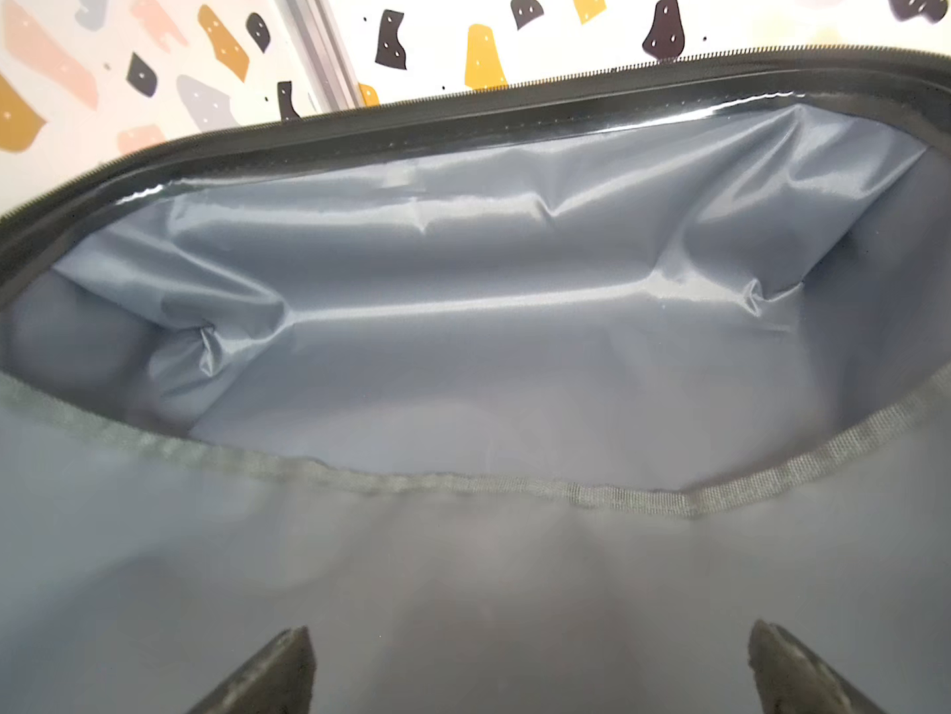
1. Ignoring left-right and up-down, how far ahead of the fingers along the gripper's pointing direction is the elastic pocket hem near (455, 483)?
I'd say 112 millimetres.
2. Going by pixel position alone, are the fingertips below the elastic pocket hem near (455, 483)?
Yes.
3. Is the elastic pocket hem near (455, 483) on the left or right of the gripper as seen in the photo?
Left.
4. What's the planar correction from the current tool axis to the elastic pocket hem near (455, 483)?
Move 38 millimetres left and 45 millimetres down.
